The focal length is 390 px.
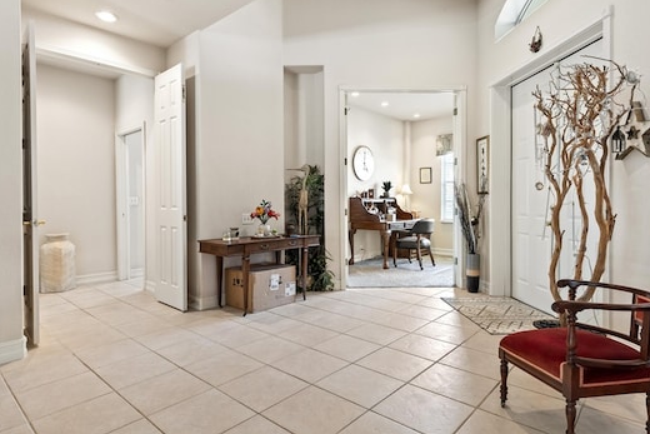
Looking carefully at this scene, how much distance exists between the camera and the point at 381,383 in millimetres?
2494

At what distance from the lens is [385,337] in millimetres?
3313

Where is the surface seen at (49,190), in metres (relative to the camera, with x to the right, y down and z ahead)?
(-3.61, -0.35, 5.00)

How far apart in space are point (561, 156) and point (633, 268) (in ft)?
3.25

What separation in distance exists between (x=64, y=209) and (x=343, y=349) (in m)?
4.32

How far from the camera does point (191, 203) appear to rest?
13.7ft

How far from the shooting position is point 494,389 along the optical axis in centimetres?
243

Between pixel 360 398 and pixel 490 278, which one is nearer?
pixel 360 398

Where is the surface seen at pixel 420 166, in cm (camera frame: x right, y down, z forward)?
(210, -112, 875)

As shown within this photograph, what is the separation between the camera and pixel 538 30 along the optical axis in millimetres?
3797

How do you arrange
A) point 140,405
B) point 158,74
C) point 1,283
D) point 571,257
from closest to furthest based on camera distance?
point 140,405
point 1,283
point 571,257
point 158,74

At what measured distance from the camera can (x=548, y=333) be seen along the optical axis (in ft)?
7.31

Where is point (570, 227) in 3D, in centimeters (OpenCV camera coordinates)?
(228, 9, 376)

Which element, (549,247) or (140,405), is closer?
(140,405)

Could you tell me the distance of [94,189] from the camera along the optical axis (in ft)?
17.6

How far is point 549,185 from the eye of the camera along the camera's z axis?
397 centimetres

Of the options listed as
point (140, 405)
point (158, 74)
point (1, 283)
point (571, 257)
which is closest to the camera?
point (140, 405)

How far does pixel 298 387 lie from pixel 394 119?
23.4 ft

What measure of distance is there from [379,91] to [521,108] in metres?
1.64

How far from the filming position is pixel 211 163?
4.13 metres

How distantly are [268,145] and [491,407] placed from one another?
3.42m

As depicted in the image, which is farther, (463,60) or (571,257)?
(463,60)

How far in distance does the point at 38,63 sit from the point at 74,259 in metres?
2.53
